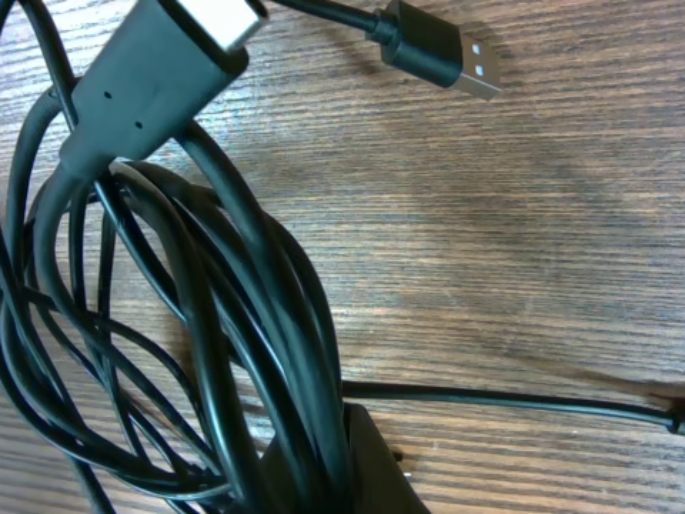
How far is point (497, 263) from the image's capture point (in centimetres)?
12.2

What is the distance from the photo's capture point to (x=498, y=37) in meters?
0.108

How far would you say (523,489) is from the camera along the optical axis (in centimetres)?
13.8

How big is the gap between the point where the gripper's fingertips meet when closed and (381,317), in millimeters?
47

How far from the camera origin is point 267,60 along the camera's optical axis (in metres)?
0.125

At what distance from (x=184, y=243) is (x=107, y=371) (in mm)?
101

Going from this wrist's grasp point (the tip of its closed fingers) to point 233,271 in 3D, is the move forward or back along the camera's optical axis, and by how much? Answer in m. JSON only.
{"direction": "back", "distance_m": 0.021}

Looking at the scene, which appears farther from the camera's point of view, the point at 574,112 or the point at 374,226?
the point at 374,226

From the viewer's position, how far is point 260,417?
6.24 inches

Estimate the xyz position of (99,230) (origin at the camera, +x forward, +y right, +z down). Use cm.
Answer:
(15.9, -8.5, -0.9)

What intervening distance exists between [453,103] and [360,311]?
0.063 metres

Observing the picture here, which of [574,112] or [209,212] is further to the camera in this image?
[574,112]

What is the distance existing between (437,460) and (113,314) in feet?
0.403

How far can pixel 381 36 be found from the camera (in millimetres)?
100

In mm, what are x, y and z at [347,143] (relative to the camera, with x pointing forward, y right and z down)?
(125, 1, -31)

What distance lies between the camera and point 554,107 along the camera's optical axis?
10.9cm

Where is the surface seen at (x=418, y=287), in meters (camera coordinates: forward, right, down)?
(0.130, 0.021, 0.009)

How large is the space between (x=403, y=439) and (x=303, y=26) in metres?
0.123

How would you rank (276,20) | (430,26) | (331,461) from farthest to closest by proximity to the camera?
1. (276,20)
2. (430,26)
3. (331,461)

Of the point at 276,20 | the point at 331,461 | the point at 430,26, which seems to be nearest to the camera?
the point at 331,461

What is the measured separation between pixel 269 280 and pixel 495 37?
0.267ft

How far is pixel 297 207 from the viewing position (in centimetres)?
13.4

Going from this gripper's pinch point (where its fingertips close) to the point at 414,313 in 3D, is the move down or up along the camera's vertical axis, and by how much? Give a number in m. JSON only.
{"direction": "up", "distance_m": 0.019}

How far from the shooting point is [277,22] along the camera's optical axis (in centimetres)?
12.1

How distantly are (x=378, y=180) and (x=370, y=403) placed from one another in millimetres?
69

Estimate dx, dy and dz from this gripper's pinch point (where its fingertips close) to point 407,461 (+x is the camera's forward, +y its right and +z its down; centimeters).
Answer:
(5.2, 2.3, 3.0)

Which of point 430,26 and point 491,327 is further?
point 491,327
